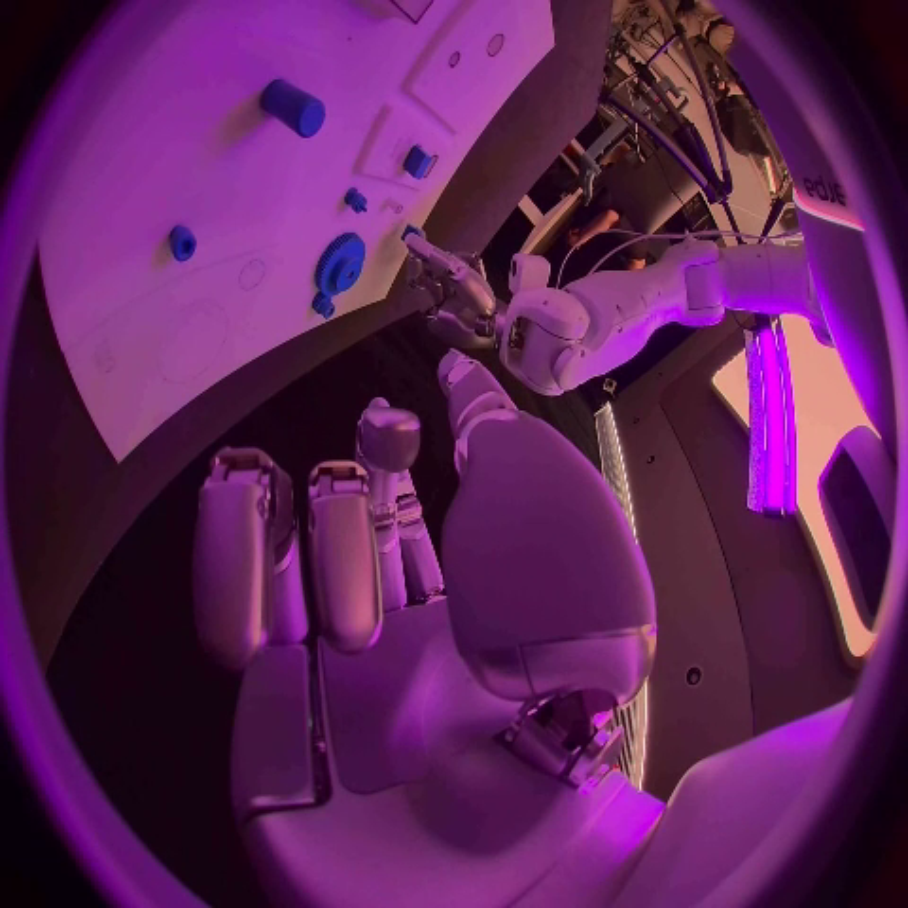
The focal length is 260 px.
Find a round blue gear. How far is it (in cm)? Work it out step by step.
Position in the image: (341, 263)
Endpoints: (325, 294), (355, 235)
Span in pixels = √((355 − 325)² + (294 − 235)²) = 66 px
True span ≈ 5.7 cm
Depth = focal length × true span ÷ span in pixels = 260 × 5.7 ÷ 66 = 22.5 cm
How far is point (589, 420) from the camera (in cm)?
239.0
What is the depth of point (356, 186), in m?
0.165
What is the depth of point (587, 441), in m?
2.140
